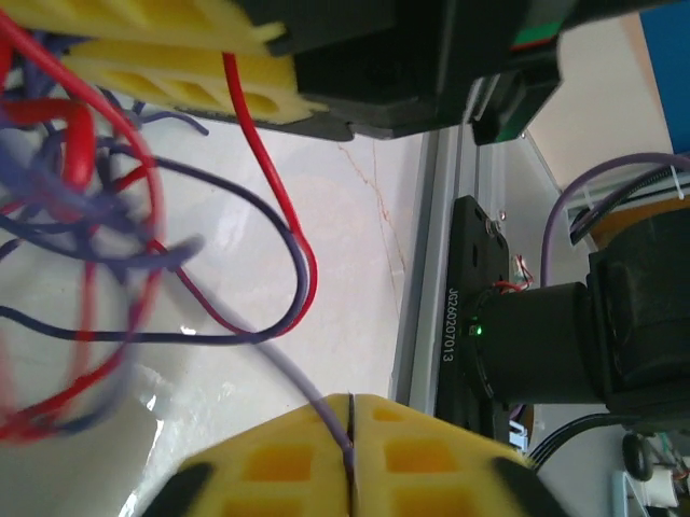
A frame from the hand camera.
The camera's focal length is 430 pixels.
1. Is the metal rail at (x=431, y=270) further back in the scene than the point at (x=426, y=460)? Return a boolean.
True
